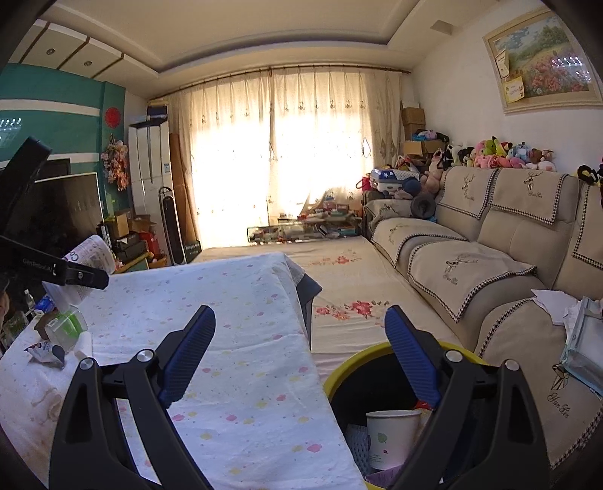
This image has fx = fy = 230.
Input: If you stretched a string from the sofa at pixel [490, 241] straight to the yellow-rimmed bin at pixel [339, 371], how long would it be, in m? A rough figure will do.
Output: 1.5
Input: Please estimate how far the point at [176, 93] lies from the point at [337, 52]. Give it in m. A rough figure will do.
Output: 2.1
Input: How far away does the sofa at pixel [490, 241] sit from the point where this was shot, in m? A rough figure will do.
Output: 1.1
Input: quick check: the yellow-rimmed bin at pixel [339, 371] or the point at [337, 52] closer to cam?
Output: yellow-rimmed bin at pixel [339, 371]
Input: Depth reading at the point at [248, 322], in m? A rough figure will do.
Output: 0.3
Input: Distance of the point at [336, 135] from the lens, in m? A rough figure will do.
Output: 2.6
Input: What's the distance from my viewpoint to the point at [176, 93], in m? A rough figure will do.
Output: 2.3
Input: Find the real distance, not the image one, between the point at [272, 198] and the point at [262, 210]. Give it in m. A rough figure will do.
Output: 0.2
